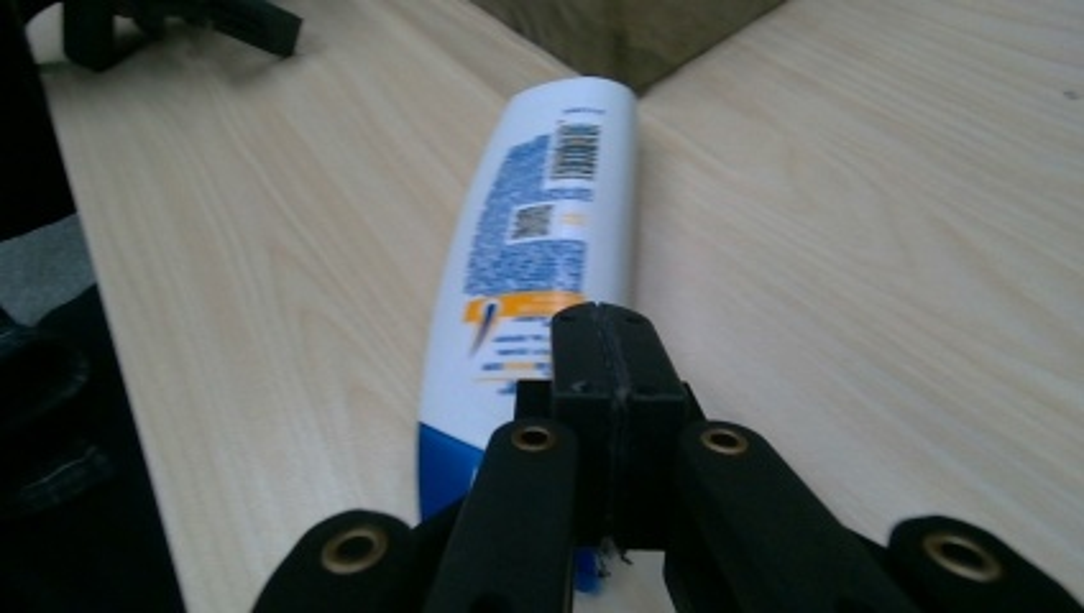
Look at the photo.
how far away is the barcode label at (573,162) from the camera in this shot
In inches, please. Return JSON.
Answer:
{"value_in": 7.0}
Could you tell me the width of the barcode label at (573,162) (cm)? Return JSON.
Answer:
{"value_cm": 1.4}
